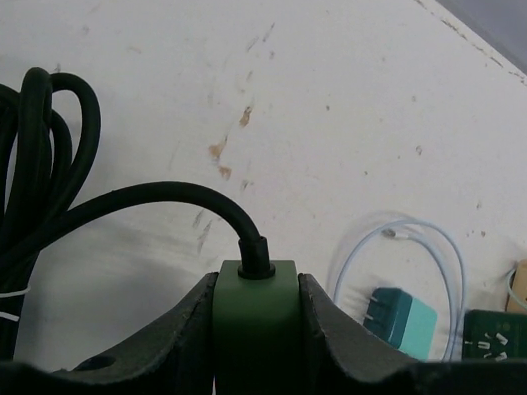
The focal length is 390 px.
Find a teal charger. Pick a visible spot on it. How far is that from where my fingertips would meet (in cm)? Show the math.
Where the fingertips would meet: pixel (261, 278), depth ≈ 14.8 cm
Teal charger: pixel (398, 318), depth ≈ 26.1 cm
Ahead = object depth − fingertip depth = 26.1 − 14.8 = 11.3 cm
Right of the fingertips ≈ 8.5 cm
Down from the fingertips ≈ 4.6 cm
Total distance = √(ahead² + right² + down²) = √(11.3² + 8.5² + 4.6²) = 14.9 cm
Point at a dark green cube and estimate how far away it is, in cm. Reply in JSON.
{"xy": [495, 335], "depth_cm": 30.6}
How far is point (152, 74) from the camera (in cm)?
22.3
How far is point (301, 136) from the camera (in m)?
0.271
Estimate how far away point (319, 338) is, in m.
0.085
